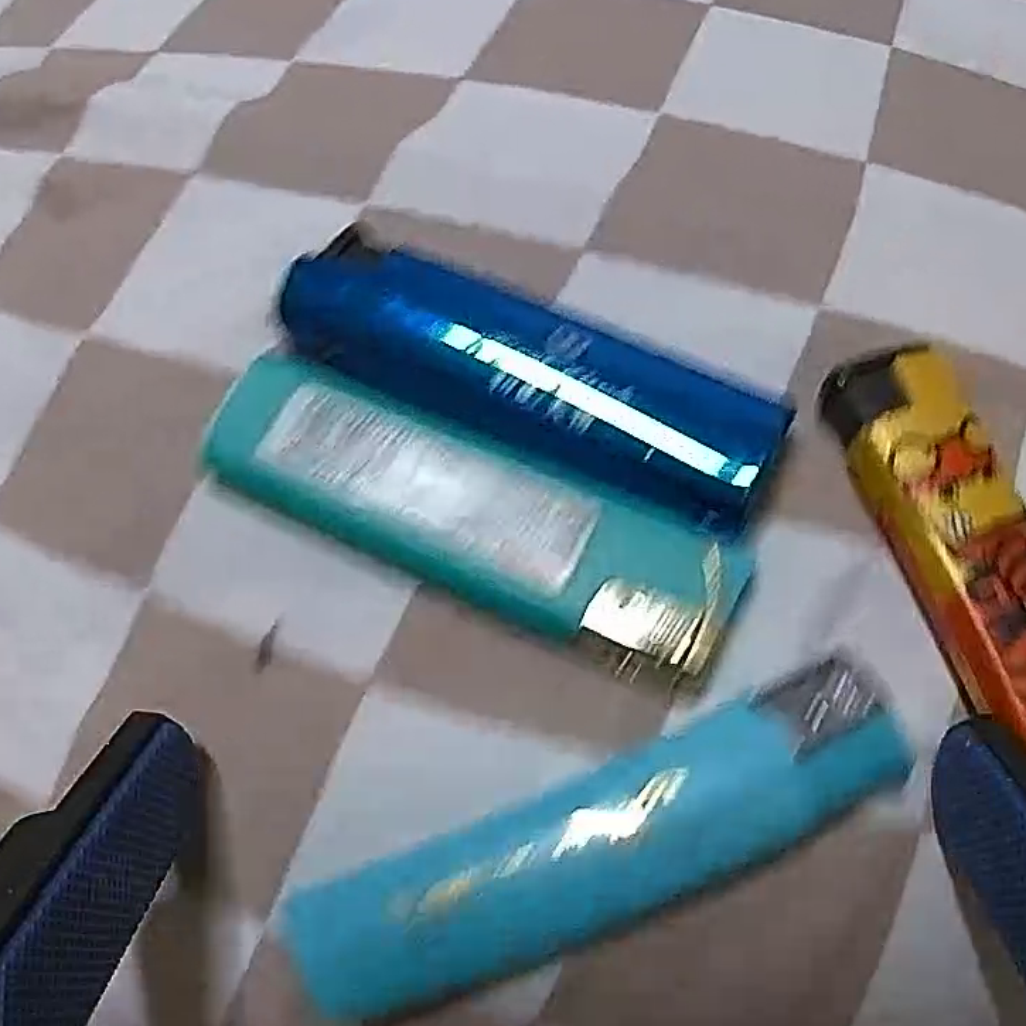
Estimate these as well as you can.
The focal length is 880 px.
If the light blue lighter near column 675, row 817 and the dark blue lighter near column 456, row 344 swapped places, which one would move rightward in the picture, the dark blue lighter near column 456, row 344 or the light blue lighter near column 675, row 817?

The dark blue lighter.

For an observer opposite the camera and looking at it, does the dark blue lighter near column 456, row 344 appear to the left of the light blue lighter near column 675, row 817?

No.

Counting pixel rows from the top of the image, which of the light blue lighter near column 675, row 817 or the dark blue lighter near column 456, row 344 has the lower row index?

The dark blue lighter.

